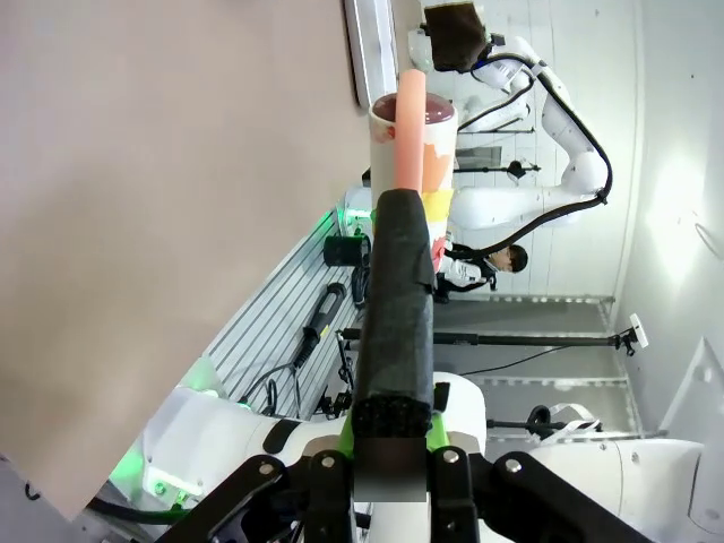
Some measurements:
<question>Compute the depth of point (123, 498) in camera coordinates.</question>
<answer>about 15.3 inches</answer>
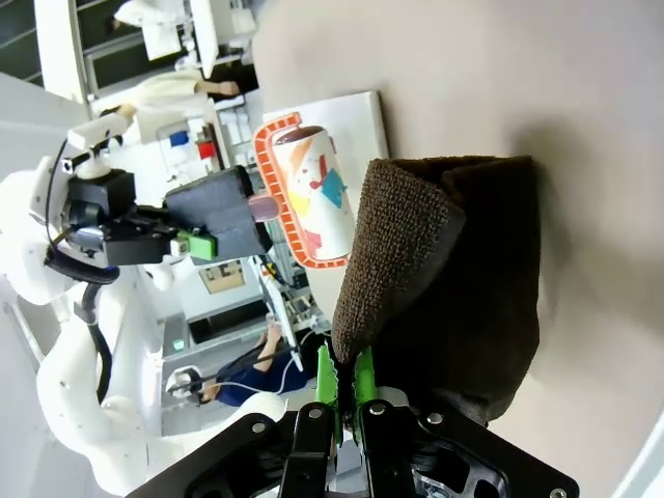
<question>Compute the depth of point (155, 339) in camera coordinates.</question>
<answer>about 196.9 inches</answer>
